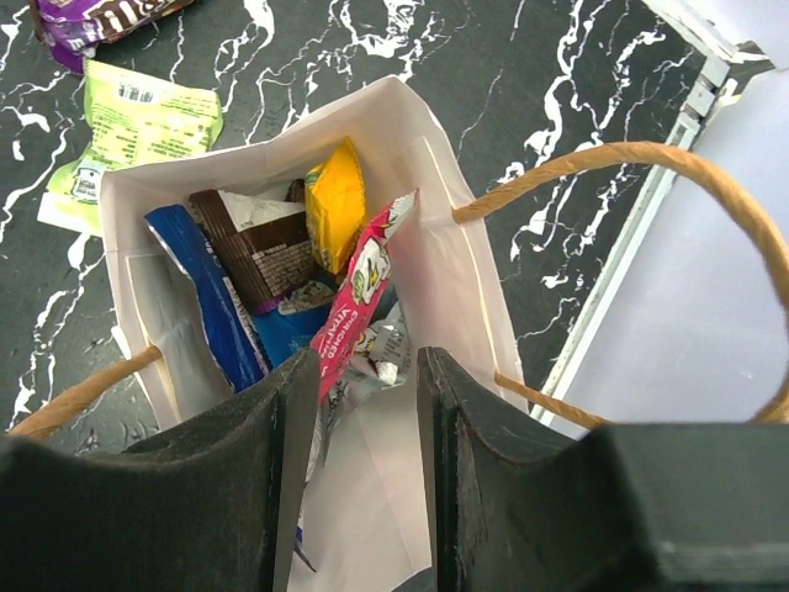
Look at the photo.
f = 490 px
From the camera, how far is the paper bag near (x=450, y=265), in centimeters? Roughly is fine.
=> about 17 cm
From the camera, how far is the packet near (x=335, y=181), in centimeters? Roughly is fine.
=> about 21 cm
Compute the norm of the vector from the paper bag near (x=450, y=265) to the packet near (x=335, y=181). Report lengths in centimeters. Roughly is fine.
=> about 7 cm
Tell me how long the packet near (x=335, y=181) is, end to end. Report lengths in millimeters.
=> about 52 mm
